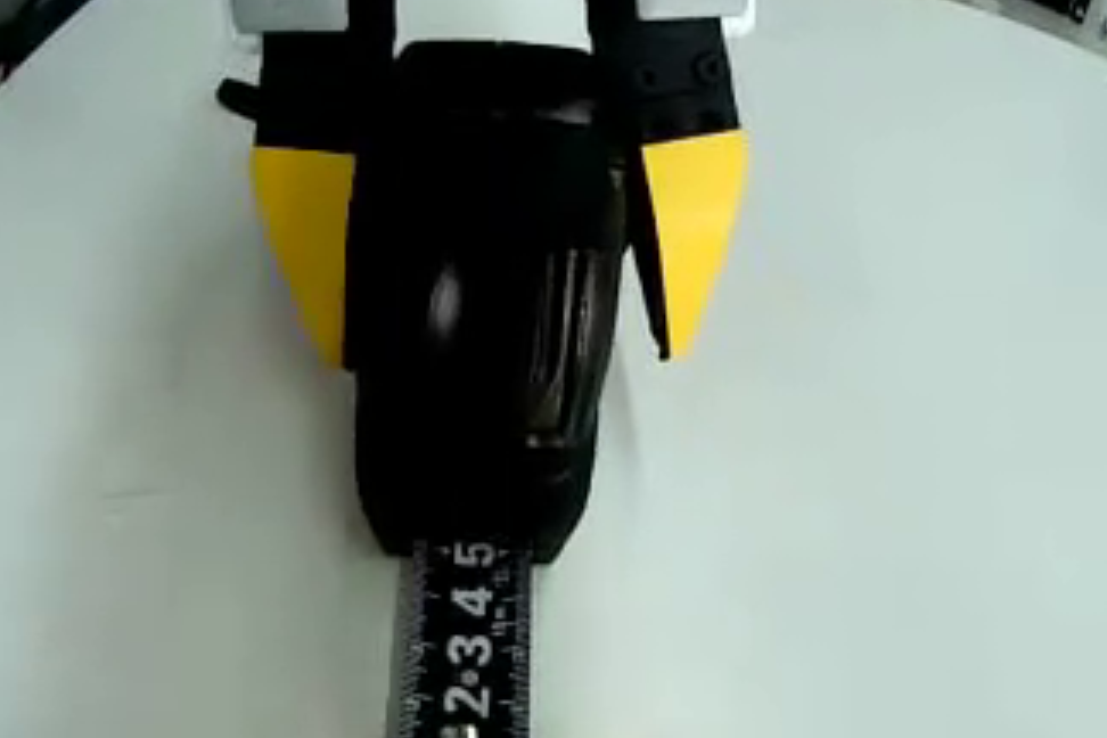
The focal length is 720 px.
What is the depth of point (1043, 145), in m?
0.280
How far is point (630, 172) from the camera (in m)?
0.129
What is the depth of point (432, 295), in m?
0.109
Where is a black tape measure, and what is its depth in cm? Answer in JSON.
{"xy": [466, 603], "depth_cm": 12.6}
